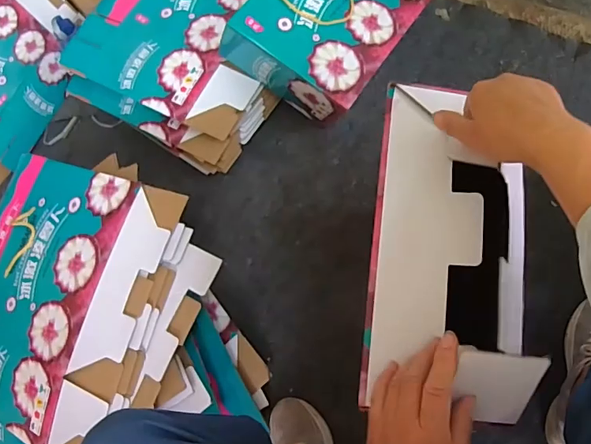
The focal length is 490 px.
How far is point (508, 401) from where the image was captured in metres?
0.338

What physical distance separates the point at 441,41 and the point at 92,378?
89.9cm

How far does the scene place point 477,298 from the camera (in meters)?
0.396

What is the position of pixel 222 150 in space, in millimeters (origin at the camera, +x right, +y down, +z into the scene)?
(-140, -134, 909)

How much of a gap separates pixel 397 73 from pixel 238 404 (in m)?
0.702

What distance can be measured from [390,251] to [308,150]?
1.701 feet

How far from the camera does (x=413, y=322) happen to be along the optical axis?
40.0cm

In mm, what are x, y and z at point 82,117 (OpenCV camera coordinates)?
(-556, -273, 1151)

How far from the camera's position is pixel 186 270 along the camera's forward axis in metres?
0.689

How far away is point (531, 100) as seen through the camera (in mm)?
307

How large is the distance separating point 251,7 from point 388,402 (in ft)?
2.221

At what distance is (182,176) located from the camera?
995mm

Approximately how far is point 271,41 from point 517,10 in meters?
0.538

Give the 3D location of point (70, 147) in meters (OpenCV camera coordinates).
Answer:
(-0.574, -0.195, 1.130)

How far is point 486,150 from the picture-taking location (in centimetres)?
34.0

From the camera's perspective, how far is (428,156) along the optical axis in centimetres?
44.6

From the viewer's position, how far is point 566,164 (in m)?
0.274
